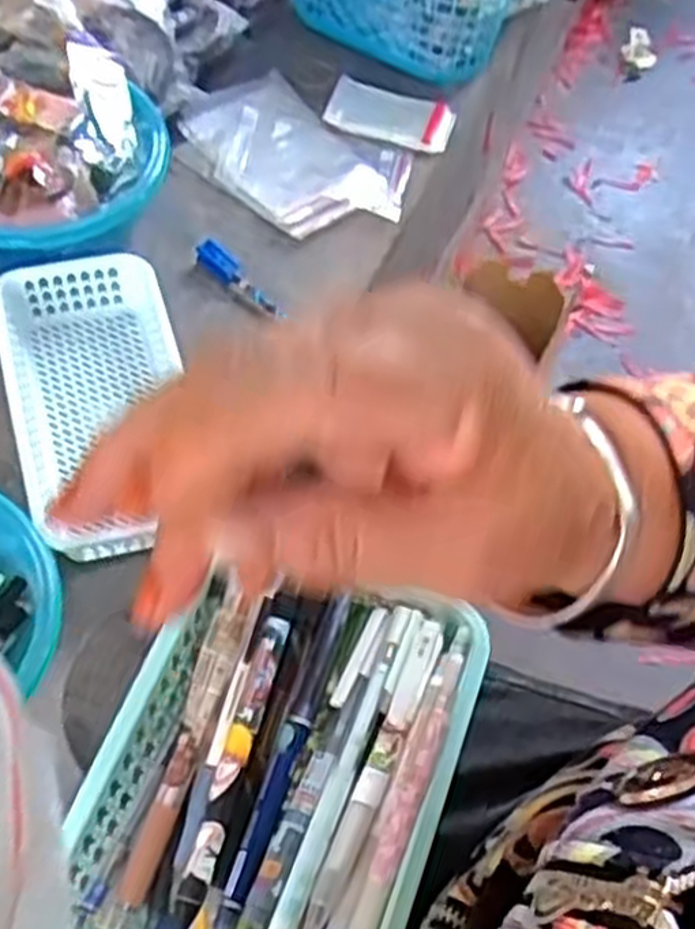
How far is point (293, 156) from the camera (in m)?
0.958
